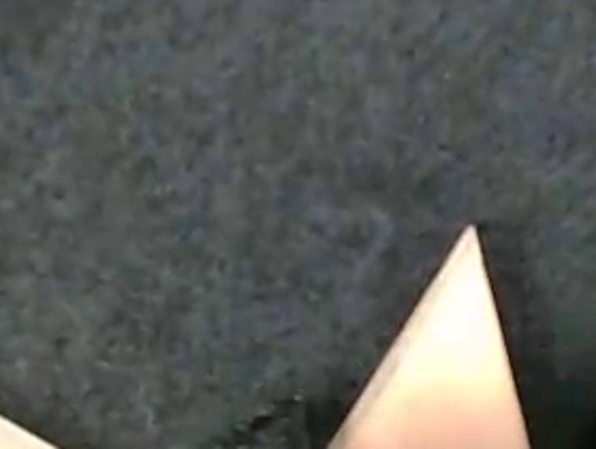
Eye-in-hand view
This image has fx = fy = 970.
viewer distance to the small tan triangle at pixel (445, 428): 106 millimetres.
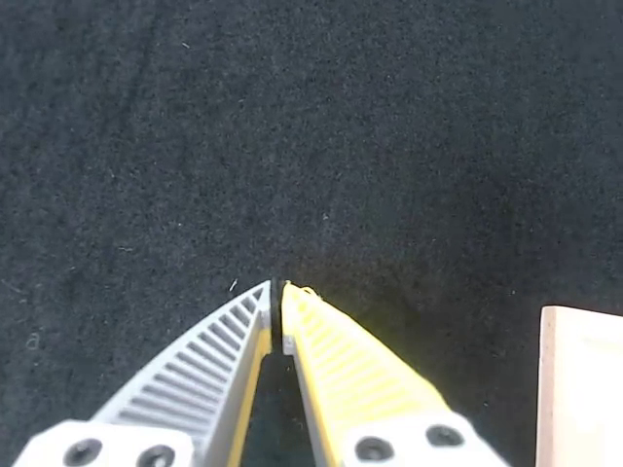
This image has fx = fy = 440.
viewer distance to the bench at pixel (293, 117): 173 millimetres.
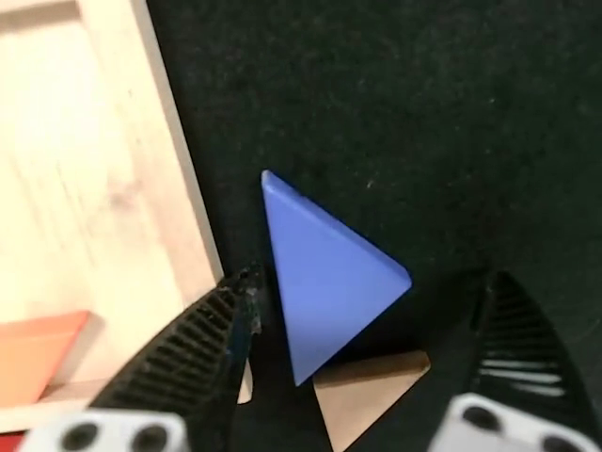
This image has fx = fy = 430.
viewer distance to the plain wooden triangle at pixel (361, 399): 134 millimetres.
